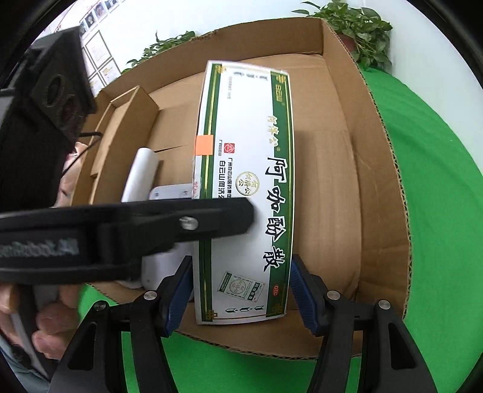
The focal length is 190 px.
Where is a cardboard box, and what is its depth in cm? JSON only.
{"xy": [244, 147], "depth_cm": 11.7}
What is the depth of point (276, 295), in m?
0.121
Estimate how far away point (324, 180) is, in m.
0.156
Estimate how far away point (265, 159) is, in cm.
12.0
